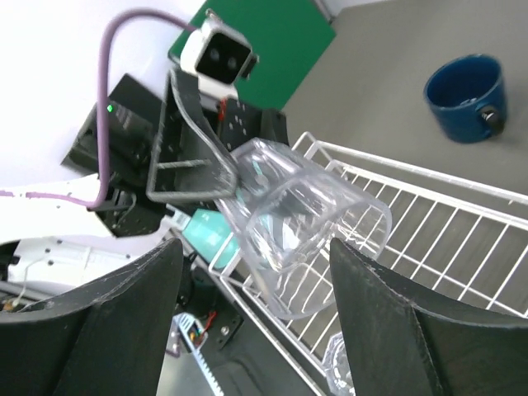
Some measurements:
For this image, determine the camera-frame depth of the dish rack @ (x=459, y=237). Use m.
0.406 meters
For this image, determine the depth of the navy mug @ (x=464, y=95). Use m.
0.464 meters
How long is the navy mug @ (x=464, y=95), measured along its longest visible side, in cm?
11.6 centimeters
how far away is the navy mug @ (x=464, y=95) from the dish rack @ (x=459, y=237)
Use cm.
21.3 centimeters
